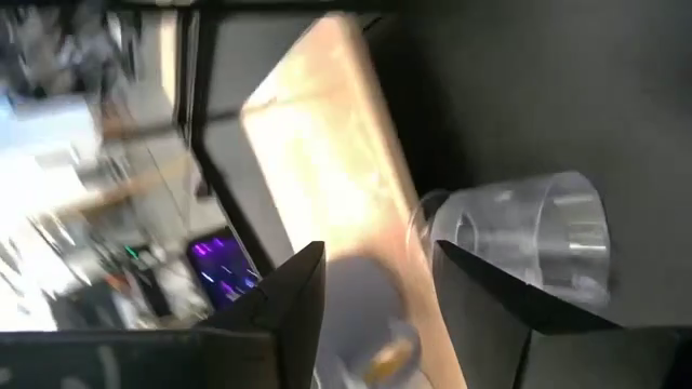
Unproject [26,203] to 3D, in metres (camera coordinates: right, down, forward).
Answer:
(-3.756, 0.070, 4.030)

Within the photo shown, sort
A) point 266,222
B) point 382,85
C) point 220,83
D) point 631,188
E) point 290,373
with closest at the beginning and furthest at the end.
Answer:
point 290,373
point 631,188
point 382,85
point 220,83
point 266,222

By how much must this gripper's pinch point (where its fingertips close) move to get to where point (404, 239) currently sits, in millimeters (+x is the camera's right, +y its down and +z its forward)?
(29, 10, 136)

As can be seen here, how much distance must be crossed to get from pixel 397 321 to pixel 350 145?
13.2cm

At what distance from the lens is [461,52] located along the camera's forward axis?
212 millimetres

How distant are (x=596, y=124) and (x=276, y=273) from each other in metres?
0.175

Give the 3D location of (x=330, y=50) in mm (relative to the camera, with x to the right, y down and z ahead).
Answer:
(-13, -100, 236)

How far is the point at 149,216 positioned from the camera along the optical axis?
516.3cm

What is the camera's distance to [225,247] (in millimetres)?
2351

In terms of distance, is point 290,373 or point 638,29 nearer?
point 290,373

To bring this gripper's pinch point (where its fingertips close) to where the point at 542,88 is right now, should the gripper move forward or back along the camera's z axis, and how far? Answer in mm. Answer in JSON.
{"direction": "forward", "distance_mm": 74}

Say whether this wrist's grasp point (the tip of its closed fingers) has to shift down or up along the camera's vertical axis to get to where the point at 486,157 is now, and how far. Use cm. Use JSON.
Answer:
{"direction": "up", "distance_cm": 4.5}

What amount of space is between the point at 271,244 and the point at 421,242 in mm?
394

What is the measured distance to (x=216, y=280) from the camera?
2.262 m

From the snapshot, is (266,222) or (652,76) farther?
(266,222)

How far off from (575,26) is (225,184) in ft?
1.964

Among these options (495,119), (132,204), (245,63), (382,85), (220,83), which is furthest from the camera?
(132,204)

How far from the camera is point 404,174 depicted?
0.760 feet

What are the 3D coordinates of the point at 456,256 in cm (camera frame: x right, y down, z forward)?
(2.8, 1.5, 9.0)

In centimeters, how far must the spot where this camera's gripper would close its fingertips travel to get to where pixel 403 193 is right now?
12.7

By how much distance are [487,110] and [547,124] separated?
0.119ft

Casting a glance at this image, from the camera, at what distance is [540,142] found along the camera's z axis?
0.195 metres

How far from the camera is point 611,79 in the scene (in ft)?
0.526

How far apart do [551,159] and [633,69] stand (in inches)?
2.17

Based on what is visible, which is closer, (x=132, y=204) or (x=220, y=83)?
(x=220, y=83)

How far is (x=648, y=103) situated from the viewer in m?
0.153

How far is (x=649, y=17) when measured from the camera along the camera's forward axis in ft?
0.472
